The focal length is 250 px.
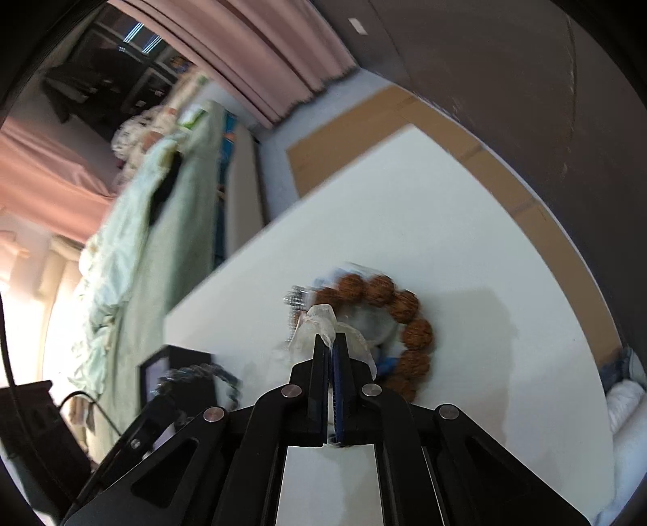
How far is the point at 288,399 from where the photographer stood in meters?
0.07

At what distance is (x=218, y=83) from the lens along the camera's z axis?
0.97 meters

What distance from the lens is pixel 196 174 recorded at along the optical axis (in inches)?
25.29

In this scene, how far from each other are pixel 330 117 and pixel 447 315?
1275 millimetres

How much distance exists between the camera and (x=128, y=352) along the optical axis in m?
0.43

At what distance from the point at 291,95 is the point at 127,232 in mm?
1183

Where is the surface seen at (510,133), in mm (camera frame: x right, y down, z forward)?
(473, -375, 429)

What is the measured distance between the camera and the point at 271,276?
0.761 feet

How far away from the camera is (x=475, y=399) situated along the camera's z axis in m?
0.11

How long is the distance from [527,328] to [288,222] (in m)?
0.22

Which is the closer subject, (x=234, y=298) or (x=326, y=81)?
(x=234, y=298)

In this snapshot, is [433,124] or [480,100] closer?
[480,100]

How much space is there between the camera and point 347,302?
14.3cm

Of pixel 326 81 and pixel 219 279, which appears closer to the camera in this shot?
pixel 219 279

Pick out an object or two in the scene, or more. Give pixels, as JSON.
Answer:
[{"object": "pale translucent white bracelet", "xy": [387, 329]}, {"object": "brown wooden bead bracelet", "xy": [404, 320]}]

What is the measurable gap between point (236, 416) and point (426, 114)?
1.06 meters

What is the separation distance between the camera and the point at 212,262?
0.55m

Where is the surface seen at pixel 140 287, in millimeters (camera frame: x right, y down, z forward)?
(-471, 22, 500)
